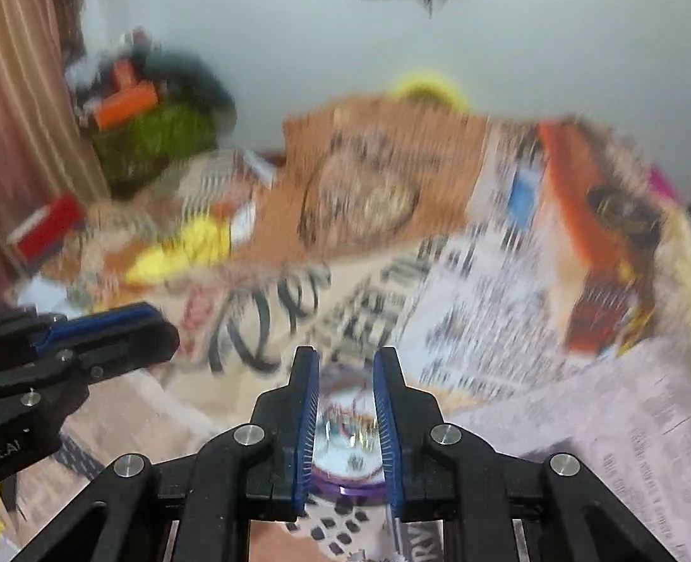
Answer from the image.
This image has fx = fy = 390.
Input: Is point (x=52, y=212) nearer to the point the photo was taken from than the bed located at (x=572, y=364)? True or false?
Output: false
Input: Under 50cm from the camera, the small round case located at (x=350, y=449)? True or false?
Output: true
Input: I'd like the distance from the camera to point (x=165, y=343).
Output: around 14.5cm
